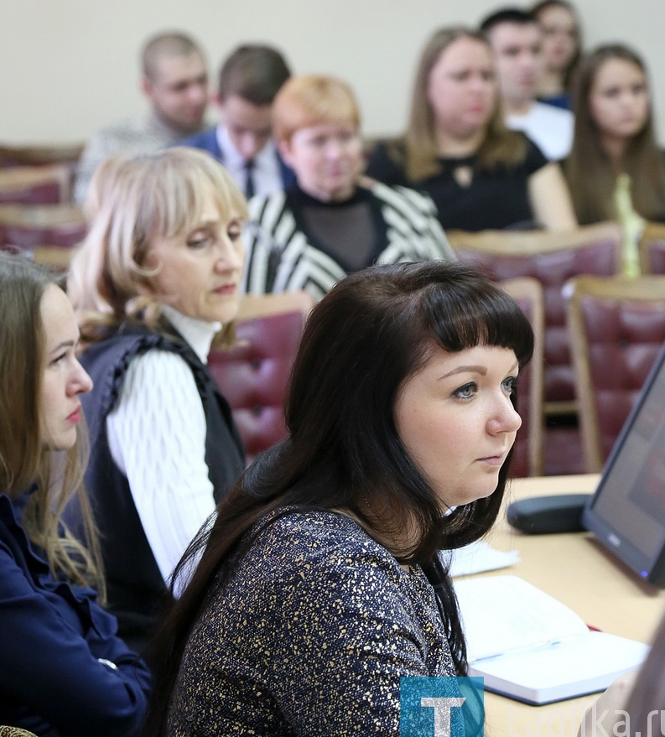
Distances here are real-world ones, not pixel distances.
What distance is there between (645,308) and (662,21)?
5684mm

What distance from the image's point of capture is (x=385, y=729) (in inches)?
40.3

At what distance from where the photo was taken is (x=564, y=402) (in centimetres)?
341

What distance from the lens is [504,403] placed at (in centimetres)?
124

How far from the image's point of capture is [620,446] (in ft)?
6.57

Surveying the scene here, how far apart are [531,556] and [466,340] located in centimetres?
83

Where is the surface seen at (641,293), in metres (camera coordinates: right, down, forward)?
(0.79, -0.19, 2.90)

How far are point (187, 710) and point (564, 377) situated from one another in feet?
7.94

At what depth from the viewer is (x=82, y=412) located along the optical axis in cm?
179

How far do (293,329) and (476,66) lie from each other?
196 centimetres

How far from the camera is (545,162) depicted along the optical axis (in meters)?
4.49

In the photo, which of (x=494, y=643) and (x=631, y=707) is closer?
(x=631, y=707)

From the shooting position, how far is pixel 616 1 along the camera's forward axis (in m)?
7.84

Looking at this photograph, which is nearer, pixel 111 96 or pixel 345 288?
pixel 345 288

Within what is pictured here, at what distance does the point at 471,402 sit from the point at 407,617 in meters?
0.25

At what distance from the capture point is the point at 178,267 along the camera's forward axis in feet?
6.94

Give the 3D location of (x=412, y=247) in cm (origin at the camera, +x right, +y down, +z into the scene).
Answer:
(25, -37, 352)

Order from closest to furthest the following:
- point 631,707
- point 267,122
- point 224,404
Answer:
point 631,707, point 224,404, point 267,122

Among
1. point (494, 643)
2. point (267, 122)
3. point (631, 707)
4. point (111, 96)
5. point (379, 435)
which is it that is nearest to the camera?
point (631, 707)

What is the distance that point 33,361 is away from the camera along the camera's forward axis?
1.58m

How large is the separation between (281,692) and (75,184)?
5264 mm

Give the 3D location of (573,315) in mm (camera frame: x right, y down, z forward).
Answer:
(606, -133, 2871)

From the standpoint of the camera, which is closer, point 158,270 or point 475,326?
point 475,326
